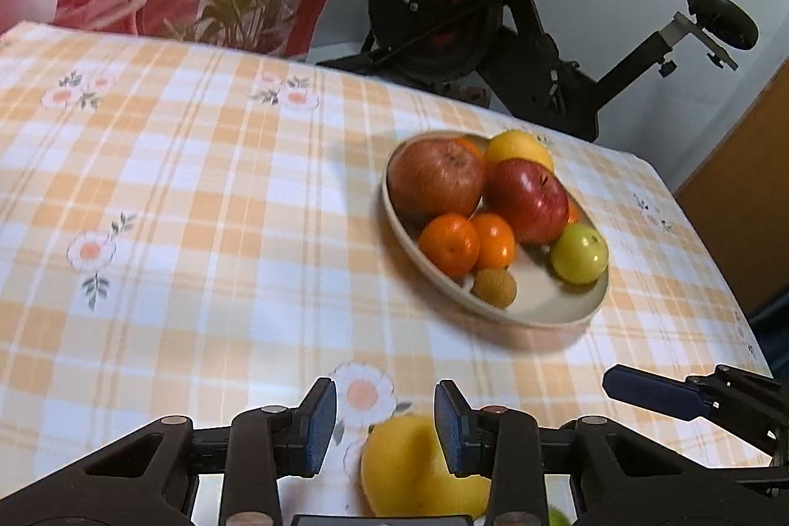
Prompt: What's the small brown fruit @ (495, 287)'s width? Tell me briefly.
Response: 2.9 centimeters

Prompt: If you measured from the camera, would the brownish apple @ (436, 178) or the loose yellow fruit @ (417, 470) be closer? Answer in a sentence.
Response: I'd say the loose yellow fruit.

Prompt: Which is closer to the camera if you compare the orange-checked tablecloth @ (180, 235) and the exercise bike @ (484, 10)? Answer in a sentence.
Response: It looks like the orange-checked tablecloth is nearer.

